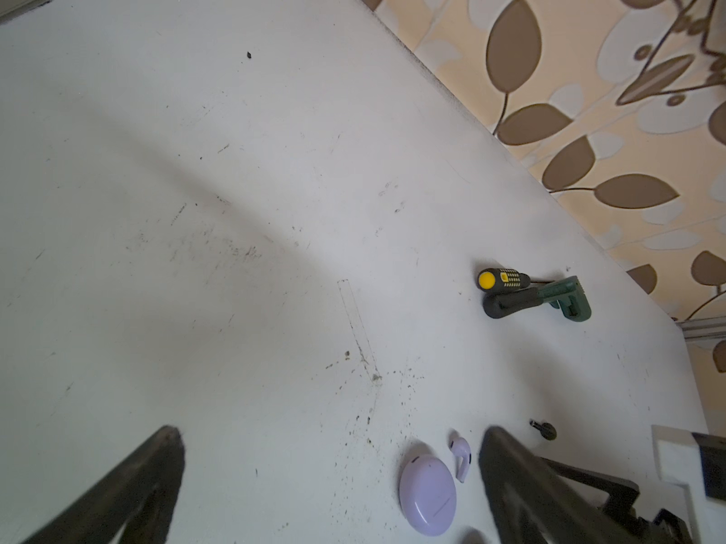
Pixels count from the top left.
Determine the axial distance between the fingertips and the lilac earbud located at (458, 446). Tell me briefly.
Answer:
The lilac earbud located at (458, 446): 4.4 inches.
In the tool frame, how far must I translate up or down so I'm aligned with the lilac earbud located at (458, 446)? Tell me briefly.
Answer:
Go 6.4 inches down.
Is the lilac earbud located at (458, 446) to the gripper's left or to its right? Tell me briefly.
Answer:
right
